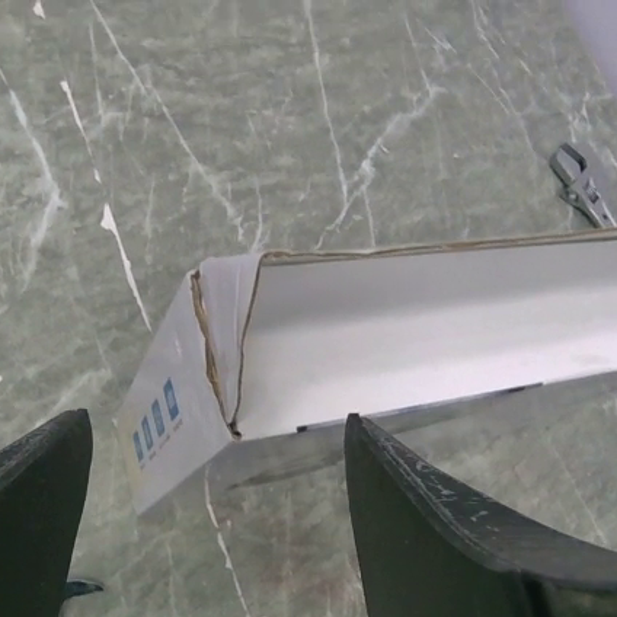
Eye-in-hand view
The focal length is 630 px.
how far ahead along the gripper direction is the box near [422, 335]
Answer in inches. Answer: about 2.8 inches
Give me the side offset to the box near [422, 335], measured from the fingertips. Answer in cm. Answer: 7.2 centimeters right
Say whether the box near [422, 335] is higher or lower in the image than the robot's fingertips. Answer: higher
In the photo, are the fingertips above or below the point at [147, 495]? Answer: above
